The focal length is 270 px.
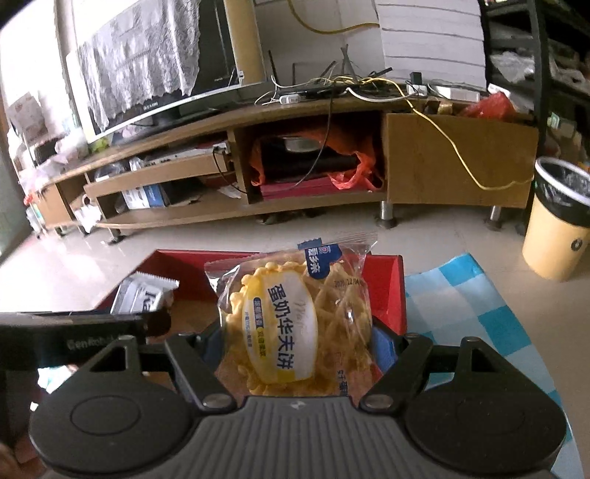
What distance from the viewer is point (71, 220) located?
108.8cm

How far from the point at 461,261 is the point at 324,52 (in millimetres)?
892

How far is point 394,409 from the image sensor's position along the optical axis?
0.052 metres

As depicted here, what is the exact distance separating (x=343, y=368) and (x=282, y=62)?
1.057m

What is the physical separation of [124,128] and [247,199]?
0.893 meters

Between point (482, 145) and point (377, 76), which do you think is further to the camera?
point (377, 76)

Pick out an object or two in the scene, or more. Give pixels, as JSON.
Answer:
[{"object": "yellow bin", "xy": [557, 217]}]

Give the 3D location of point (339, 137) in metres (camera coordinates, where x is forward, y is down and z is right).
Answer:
(0.700, -0.324, 0.114)

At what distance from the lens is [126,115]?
0.841m

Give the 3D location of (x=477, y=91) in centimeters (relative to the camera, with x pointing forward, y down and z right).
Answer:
(56.0, -47.6, 52.1)

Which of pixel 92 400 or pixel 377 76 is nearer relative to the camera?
pixel 92 400

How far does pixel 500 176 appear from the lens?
541 millimetres

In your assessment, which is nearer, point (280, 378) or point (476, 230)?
point (280, 378)

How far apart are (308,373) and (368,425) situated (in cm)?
6.4

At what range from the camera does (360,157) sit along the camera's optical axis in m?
0.674

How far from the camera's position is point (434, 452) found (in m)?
0.036

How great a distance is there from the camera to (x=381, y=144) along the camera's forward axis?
0.719 metres

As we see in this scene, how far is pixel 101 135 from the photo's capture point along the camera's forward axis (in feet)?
2.980
